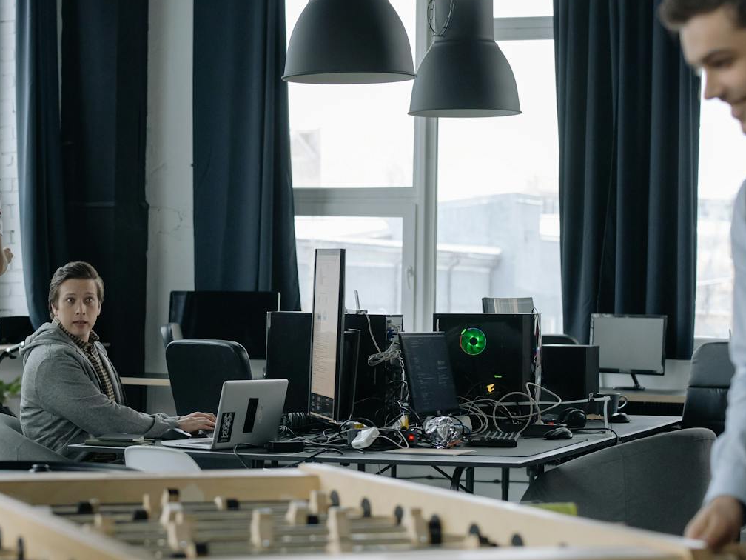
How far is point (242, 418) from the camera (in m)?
3.992
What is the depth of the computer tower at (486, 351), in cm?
477.0
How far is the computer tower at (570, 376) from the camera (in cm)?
537.9
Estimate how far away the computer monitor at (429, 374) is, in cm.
449.2
